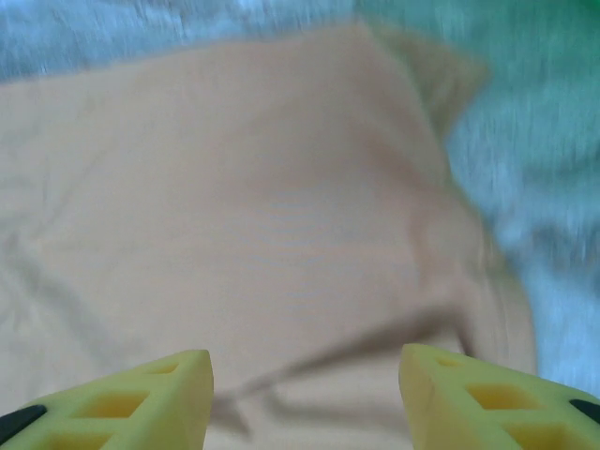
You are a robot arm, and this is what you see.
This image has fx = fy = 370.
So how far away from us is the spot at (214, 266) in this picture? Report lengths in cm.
19.8
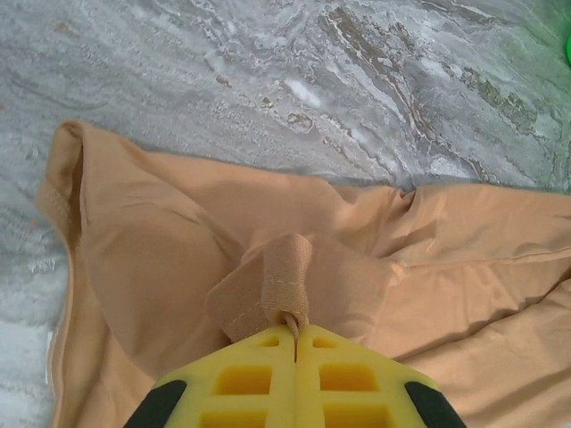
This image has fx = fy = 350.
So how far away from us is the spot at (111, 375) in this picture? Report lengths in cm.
18.4
